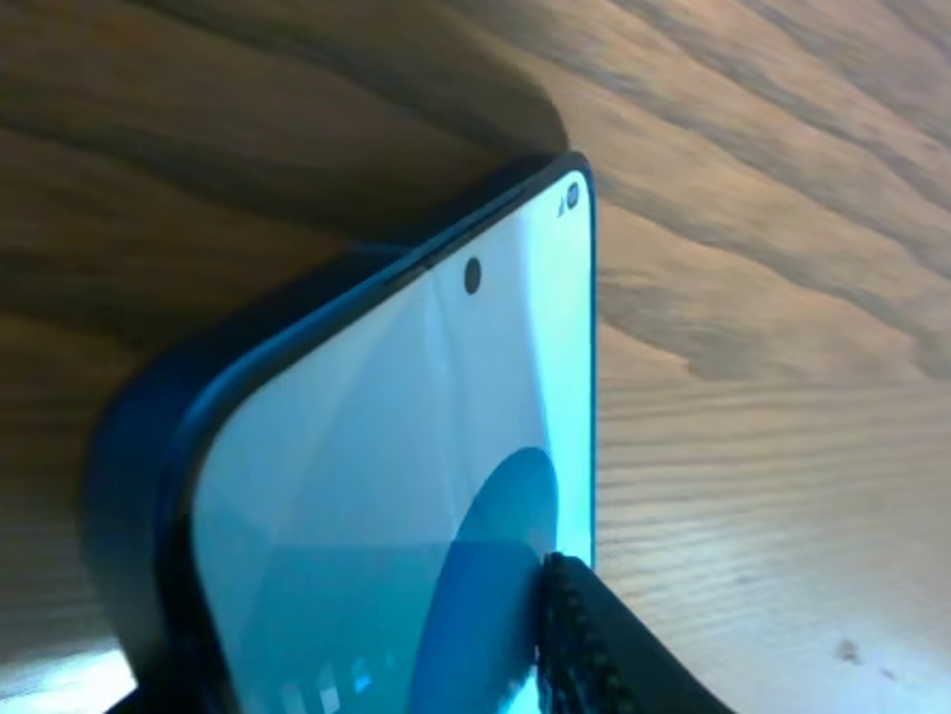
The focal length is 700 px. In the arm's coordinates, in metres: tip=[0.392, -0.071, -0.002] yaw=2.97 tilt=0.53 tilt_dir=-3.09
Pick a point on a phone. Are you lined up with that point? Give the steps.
Phone: pixel (342, 469)
Where the gripper would land: (414, 597)
Gap right in the image ≈ -0.017 m
Gap up in the image ≈ 0.032 m
Image right, in the arm's axes = (cos(yaw), sin(yaw)) = (cos(2.97), sin(2.97)) = (-0.985, 0.171)
Image up, in the arm's axes = (-sin(yaw), cos(yaw)) = (-0.171, -0.985)
Move = gap right · image right + gap up · image up = -0.017 · (-0.985, 0.171) + 0.032 · (-0.171, -0.985) = (0.011, -0.034) m
Target = tip + move = (0.392, -0.071) + (0.011, -0.034) = (0.403, -0.105) m
Length of the move = √(0.011² + (-0.034)²) = 0.036 m
Lined up (within 0.02 m)? 0.036 ≥ 0.02, so no
